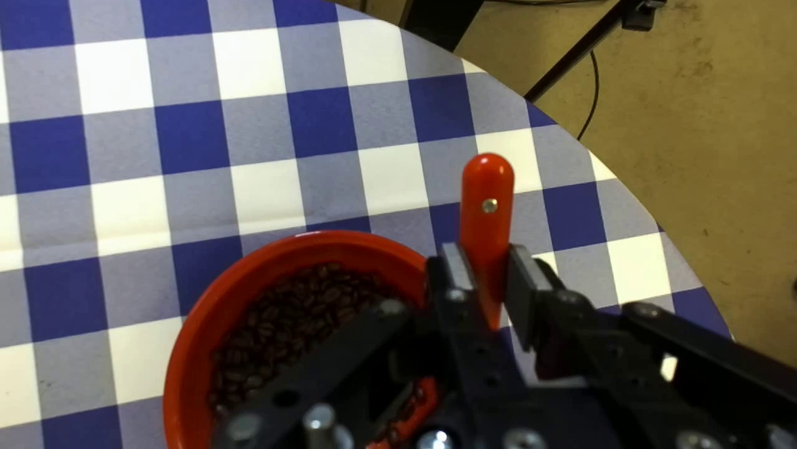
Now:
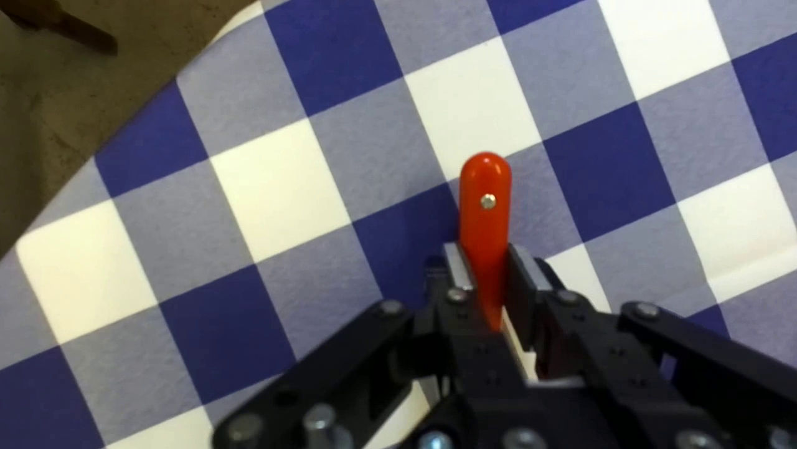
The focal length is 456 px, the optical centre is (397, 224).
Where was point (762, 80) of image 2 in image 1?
[177, 120]
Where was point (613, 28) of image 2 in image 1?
[84, 63]
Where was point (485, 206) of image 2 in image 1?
moved
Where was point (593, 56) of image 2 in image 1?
[66, 76]
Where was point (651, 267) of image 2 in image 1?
[66, 220]
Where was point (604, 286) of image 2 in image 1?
[28, 224]
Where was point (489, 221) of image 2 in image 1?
moved
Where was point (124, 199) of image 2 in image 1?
out of view
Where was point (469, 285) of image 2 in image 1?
on the gripper
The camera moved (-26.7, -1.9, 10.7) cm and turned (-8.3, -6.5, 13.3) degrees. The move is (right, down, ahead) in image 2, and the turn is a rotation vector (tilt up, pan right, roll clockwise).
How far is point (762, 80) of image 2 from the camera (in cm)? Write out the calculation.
Match in image 1: (177, 120)
Lens distortion: small
Without the rotation = (177, 120) rotated by (8.3, 6.5, -13.3) degrees = (206, 103)
Shift in x = 206 - 762 = -556 px
Pixels from centre = 206 - 397 = -191 px
Depth = (focal length * move right - pixels from centre * move ahead) / shift = (456 * (-26.7) - (-191) * 10.7) / (-556) = (-12175.2 - (-2043.7)) / (-556) = -10131.5 / (-556) = 18.2 cm
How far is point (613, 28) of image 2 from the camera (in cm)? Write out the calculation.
Match in image 1: (84, 63)
Lens distortion: small
Without the rotation = (84, 63) rotated by (8.3, 6.5, -13.3) degrees = (107, 71)
Shift in x = 107 - 613 = -506 px
Pixels from centre = 107 - 397 = -290 px
Depth = (focal length * move right - pixels from centre * move ahead) / shift = (456 * (-26.7) - (-290) * 10.7) / (-506) = (-12175.2 - (-3103)) / (-506) = -9072.2 / (-506) = 17.9 cm
